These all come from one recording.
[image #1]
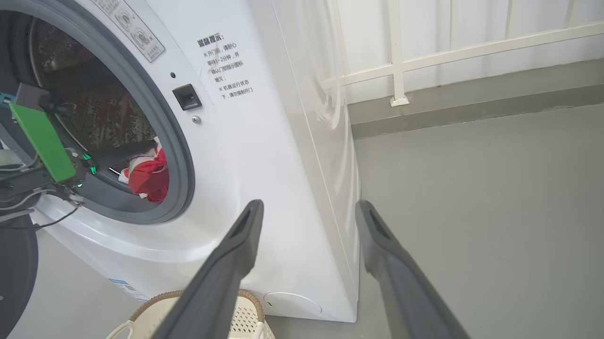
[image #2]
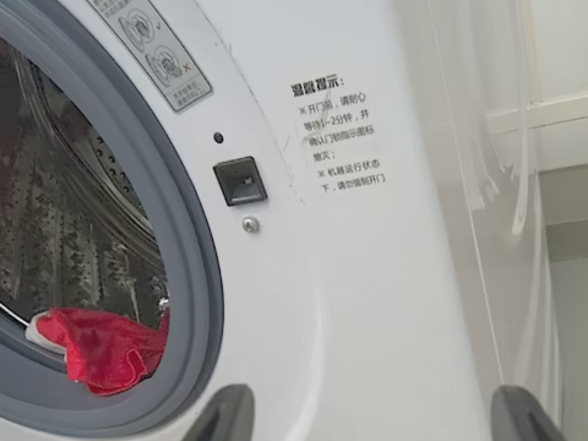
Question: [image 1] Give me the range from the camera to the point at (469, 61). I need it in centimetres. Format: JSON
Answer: {"estimate_cm": 83.0}

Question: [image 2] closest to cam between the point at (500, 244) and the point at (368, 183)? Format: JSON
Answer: {"estimate": "point at (368, 183)"}

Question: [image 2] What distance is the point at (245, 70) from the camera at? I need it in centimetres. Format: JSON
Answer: {"estimate_cm": 23.8}

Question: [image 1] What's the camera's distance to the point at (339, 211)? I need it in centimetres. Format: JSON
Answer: {"estimate_cm": 33.4}

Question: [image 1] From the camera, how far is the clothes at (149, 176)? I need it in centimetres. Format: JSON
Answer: {"estimate_cm": 30.9}

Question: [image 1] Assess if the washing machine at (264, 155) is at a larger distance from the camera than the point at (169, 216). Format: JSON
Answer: {"estimate": false}

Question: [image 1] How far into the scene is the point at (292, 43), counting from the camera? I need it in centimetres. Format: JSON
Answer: {"estimate_cm": 20.1}

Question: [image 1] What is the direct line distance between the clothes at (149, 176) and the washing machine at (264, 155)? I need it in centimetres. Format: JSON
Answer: {"estimate_cm": 20.1}

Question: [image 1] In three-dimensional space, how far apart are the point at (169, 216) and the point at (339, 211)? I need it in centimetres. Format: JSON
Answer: {"estimate_cm": 24.5}

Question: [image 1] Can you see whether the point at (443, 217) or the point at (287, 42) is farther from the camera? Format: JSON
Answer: {"estimate": "point at (443, 217)"}

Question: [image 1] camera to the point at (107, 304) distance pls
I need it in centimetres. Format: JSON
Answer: {"estimate_cm": 60.1}

